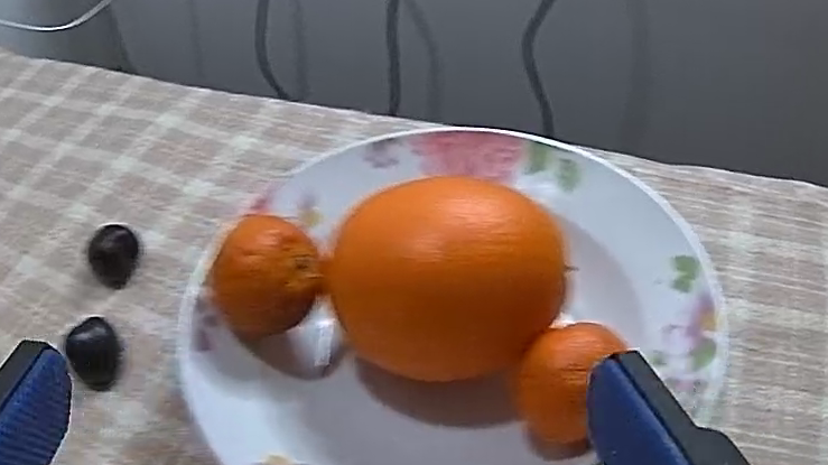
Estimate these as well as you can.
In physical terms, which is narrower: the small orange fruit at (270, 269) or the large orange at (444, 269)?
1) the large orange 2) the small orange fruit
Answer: 2) the small orange fruit
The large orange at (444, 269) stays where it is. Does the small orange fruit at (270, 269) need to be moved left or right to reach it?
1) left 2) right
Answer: 2) right
